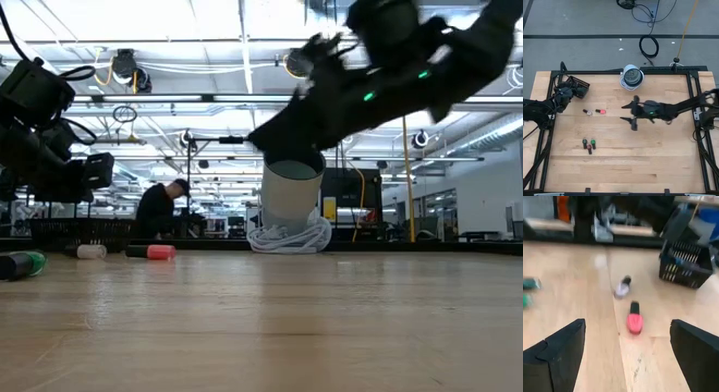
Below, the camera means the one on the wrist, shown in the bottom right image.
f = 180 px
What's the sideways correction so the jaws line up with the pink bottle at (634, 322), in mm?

right 26 millimeters

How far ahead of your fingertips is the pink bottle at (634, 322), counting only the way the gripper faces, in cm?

~14.1 centimeters

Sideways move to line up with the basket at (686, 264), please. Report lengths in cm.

right 13.9 centimeters

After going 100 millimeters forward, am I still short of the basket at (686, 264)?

yes

